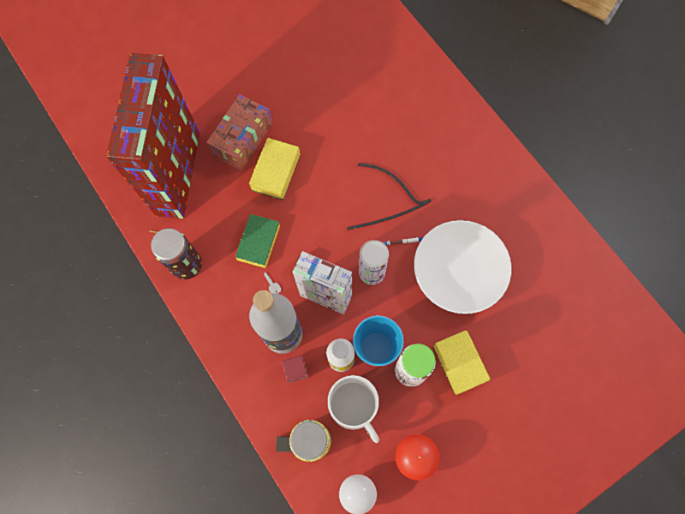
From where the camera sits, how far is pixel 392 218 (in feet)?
4.32

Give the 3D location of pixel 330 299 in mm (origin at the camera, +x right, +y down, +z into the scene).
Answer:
(-21, 79, 1182)

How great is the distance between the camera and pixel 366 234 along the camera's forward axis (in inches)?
51.74

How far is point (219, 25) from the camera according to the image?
1.47 meters

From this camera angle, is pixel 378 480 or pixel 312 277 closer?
pixel 312 277

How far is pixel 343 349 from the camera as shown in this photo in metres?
1.13

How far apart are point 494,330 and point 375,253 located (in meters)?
0.30

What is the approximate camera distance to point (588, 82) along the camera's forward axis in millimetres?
2139

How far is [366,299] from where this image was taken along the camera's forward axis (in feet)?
4.18

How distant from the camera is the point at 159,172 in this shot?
45.45 inches

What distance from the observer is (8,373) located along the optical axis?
188.5cm

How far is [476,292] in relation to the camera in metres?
1.27

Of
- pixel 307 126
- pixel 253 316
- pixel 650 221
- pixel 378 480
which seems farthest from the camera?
pixel 650 221

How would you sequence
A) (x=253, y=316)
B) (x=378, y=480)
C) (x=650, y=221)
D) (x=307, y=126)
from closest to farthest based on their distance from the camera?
(x=253, y=316) → (x=378, y=480) → (x=307, y=126) → (x=650, y=221)

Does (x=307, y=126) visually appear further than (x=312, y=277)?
Yes

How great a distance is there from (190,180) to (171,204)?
0.12 m

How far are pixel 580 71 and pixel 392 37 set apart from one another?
3.250 feet

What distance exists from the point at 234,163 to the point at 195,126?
116mm

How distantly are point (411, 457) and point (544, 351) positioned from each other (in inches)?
13.39

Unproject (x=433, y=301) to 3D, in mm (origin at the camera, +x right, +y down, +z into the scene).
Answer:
(175, 86, 1226)

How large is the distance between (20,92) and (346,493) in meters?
1.80

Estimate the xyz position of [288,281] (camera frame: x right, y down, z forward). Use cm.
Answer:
(-10.8, 4.9, 128.7)

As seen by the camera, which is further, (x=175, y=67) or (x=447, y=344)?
(x=175, y=67)
